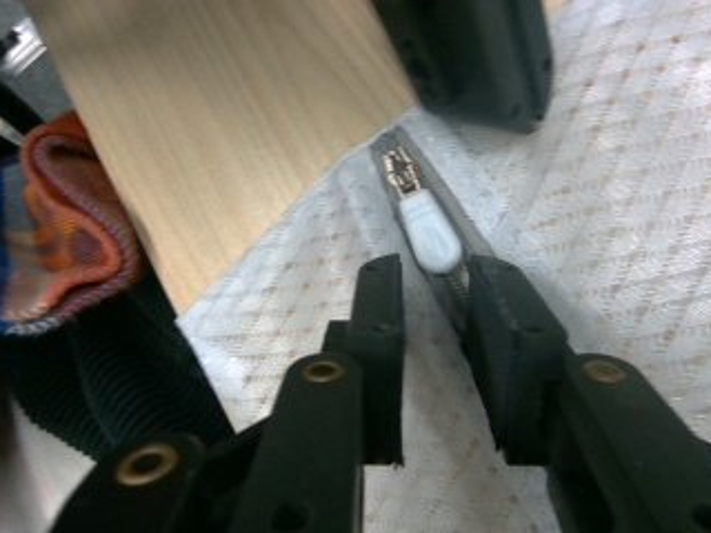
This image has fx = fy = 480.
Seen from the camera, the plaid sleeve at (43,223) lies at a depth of 17.6cm.
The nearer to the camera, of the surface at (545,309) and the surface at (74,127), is the surface at (545,309).
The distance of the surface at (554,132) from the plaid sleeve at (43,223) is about 17.0cm.
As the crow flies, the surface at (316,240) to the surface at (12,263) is 9.5cm.
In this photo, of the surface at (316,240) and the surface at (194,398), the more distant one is the surface at (194,398).
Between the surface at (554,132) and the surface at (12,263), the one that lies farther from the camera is the surface at (12,263).
